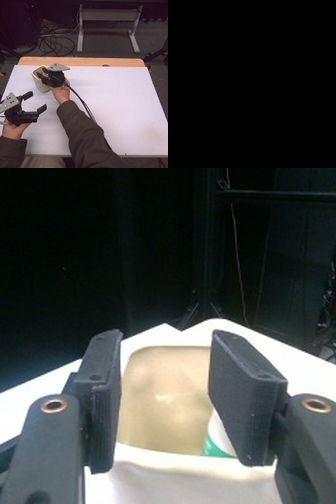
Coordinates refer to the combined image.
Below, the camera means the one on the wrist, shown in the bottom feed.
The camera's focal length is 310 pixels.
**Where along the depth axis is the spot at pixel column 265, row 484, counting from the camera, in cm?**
8 centimeters.

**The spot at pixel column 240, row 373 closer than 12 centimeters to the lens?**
Yes.

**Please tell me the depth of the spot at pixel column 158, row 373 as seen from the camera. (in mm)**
173 millimeters.

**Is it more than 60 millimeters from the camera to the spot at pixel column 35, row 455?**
No.

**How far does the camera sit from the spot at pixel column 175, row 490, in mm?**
83 millimeters.

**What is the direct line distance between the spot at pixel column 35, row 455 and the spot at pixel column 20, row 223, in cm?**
95 centimeters.

